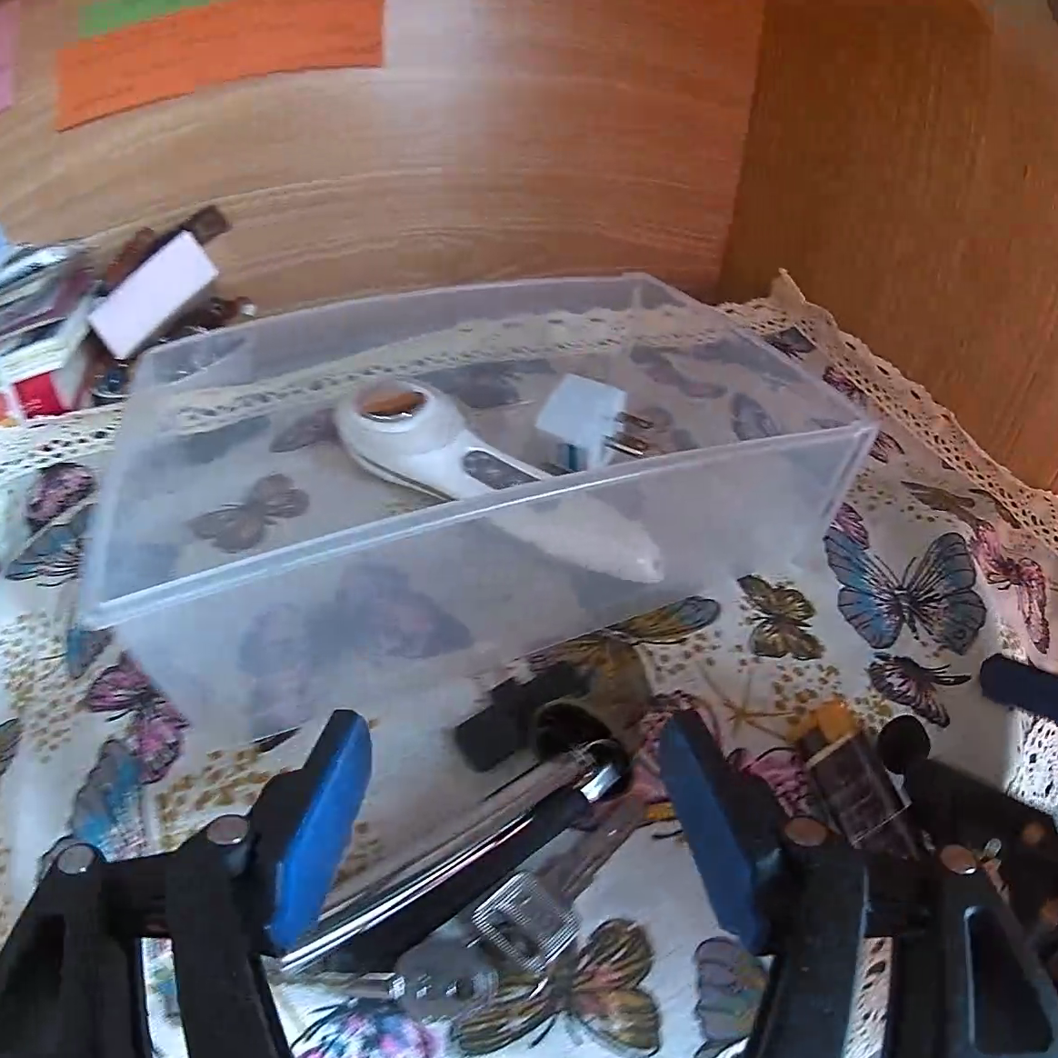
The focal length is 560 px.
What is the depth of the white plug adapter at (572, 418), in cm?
24.7
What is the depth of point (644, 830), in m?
0.15
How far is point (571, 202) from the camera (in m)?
0.35
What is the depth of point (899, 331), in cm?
30.7
